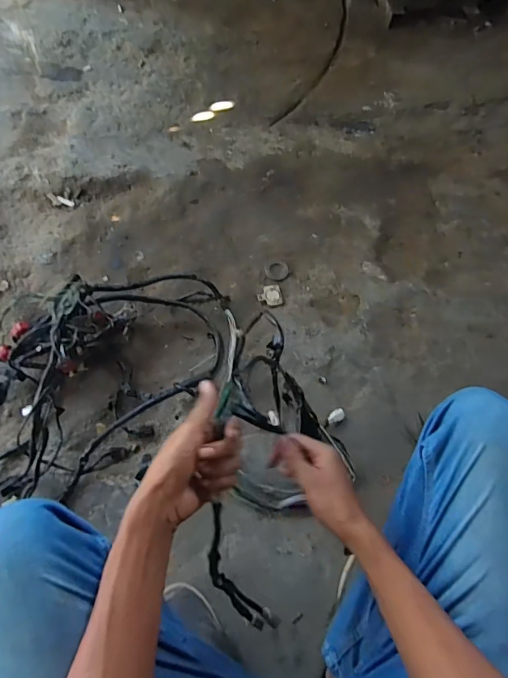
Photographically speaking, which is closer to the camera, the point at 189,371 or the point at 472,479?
the point at 472,479

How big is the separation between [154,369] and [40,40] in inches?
45.74

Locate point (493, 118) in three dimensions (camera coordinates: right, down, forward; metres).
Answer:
(0.732, -0.675, 1.242)

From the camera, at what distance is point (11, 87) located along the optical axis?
1245mm

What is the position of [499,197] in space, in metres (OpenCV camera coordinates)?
(0.646, -0.374, 1.088)

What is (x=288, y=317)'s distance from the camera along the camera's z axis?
0.95m

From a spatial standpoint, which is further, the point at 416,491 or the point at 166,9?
the point at 166,9

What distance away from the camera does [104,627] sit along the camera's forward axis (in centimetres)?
41.1

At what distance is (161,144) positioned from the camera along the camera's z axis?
1135 millimetres

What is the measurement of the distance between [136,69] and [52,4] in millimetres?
388

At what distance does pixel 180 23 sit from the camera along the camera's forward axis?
1.34 metres

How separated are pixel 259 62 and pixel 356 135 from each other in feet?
1.32

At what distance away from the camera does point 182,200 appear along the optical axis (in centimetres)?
107.4

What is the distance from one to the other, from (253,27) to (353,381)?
121.6cm

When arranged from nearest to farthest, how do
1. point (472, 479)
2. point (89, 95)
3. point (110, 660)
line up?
1. point (110, 660)
2. point (472, 479)
3. point (89, 95)

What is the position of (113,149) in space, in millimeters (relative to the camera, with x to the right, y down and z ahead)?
(-370, -505, 1123)

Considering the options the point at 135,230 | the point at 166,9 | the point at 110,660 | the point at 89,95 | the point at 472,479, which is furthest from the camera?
the point at 166,9

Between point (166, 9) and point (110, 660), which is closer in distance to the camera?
point (110, 660)

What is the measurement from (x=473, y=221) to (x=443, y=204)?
87 millimetres

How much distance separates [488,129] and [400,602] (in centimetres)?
129.7

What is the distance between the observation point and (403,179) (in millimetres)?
1125

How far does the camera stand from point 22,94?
123.3 cm

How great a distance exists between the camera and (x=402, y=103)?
1237 mm
